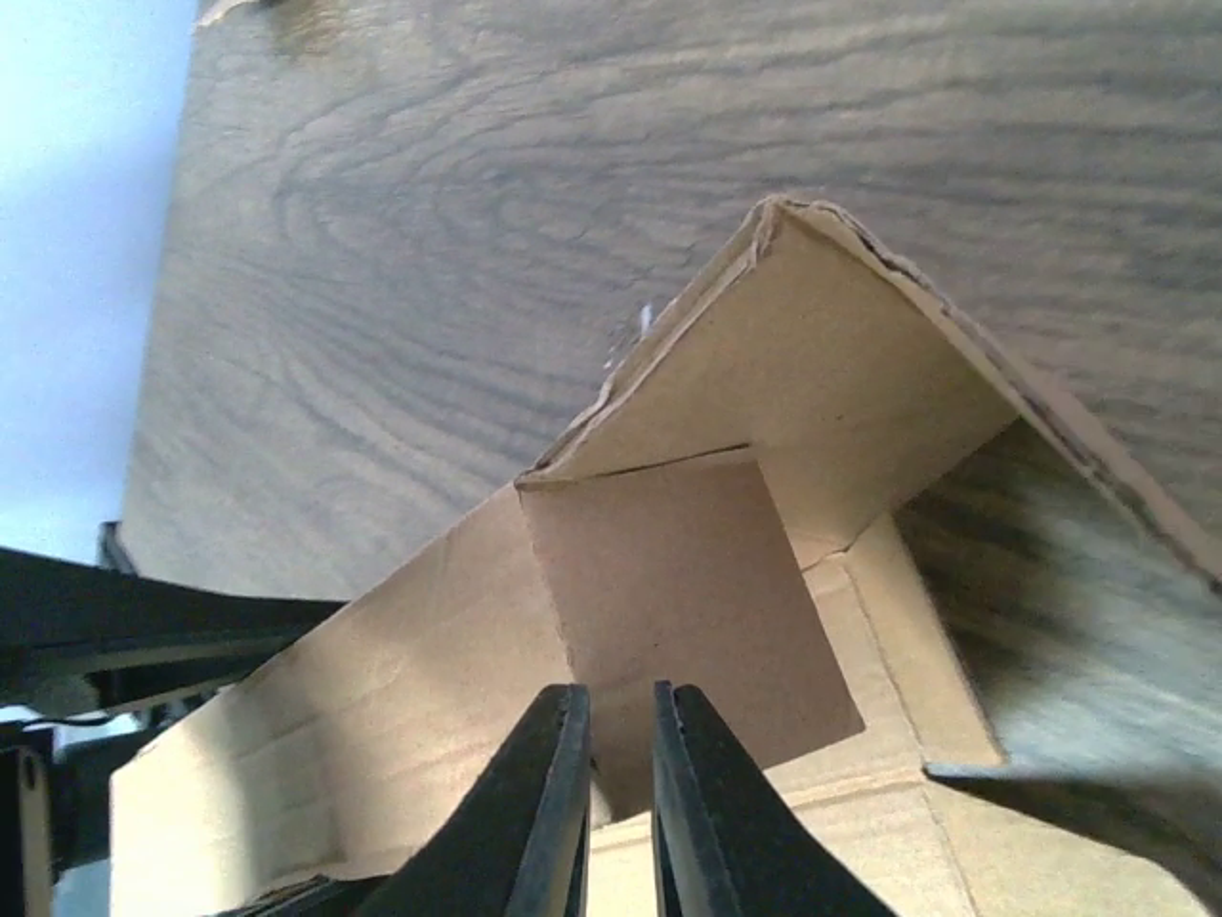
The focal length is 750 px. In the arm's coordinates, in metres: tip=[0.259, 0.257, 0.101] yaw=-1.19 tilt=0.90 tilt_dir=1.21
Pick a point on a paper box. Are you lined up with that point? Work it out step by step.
Paper box: at (701, 535)
Going straight down, the gripper lands at: (619, 727)
Offset right in the image: about 0.001 m
Offset up in the image: about 0.025 m
Image right, in the arm's axes = (cos(yaw), sin(yaw)) = (cos(-1.19), sin(-1.19)) = (0.372, -0.928)
Image up, in the arm's axes = (-sin(yaw), cos(yaw)) = (0.928, 0.372)
Move = offset right * image right + offset up * image up = 0.001 * (0.372, -0.928) + 0.025 * (0.928, 0.372) = (0.024, 0.008) m
New position = tip + move = (0.259, 0.257) + (0.024, 0.008) = (0.283, 0.265) m
Length of the move = sqrt(0.024^2 + 0.008^2) = 0.025 m
Lined up (within 0.02 m)? 0.025 >= 0.02, so no
